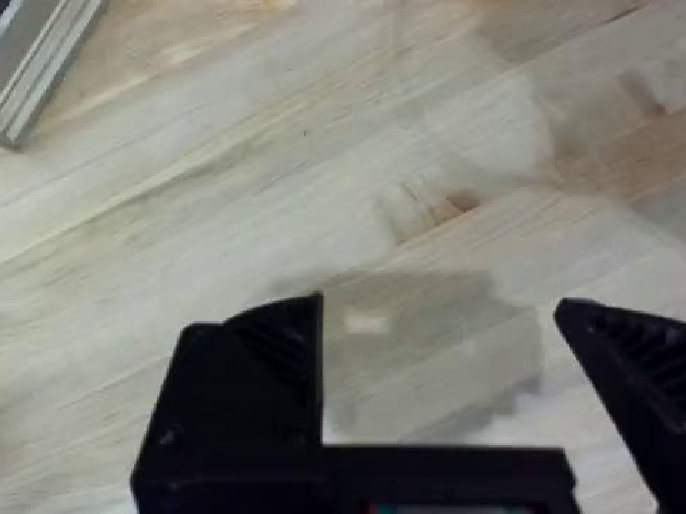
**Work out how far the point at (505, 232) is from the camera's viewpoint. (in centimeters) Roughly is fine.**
43 centimeters

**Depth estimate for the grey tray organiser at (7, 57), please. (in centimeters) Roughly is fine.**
45 centimeters

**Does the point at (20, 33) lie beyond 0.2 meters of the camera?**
yes

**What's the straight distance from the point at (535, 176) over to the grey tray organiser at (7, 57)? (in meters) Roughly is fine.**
0.46 meters

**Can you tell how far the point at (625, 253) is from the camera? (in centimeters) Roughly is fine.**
42 centimeters

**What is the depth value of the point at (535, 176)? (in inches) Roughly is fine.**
17 inches

